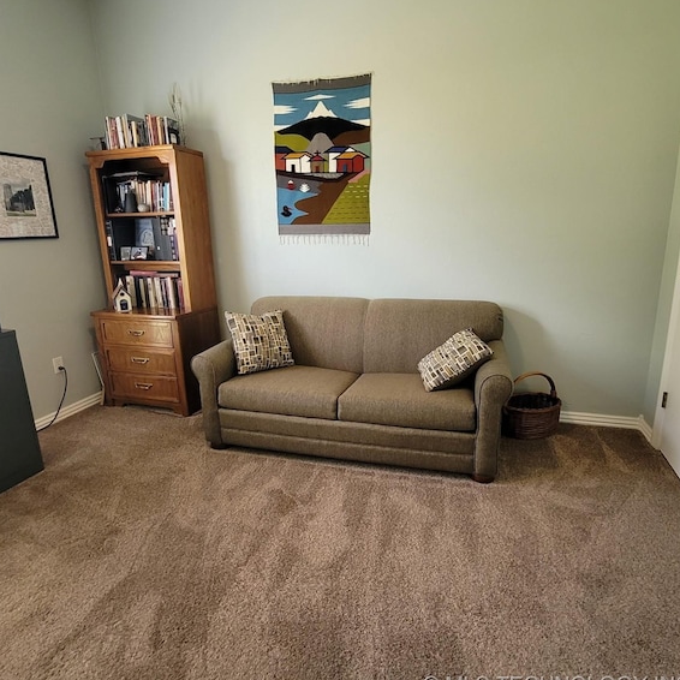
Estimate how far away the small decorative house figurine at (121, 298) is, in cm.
308.8
